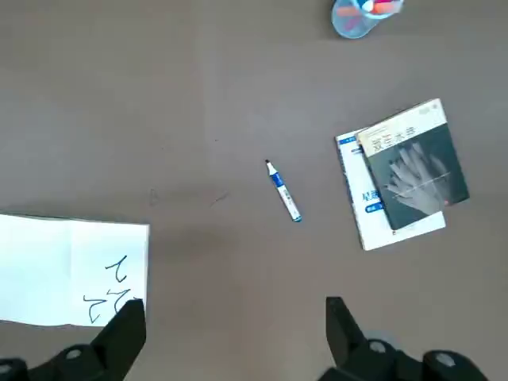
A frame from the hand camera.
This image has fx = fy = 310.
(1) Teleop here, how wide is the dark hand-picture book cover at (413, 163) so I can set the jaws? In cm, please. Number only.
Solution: 16.3
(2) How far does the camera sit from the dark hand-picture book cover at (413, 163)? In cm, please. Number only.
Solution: 58.8
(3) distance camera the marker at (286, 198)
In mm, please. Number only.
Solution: 602
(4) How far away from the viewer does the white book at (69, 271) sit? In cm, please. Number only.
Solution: 59.1
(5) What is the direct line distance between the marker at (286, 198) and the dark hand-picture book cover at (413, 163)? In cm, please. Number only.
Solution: 25.3
